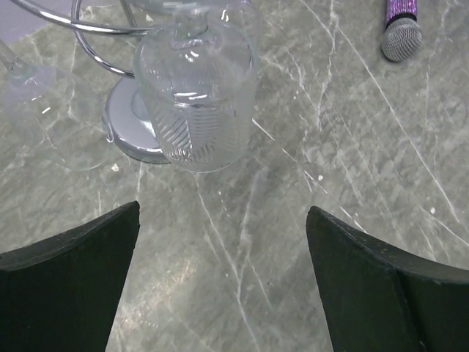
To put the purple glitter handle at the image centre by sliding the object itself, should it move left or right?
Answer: Left
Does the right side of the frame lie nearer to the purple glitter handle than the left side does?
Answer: Yes
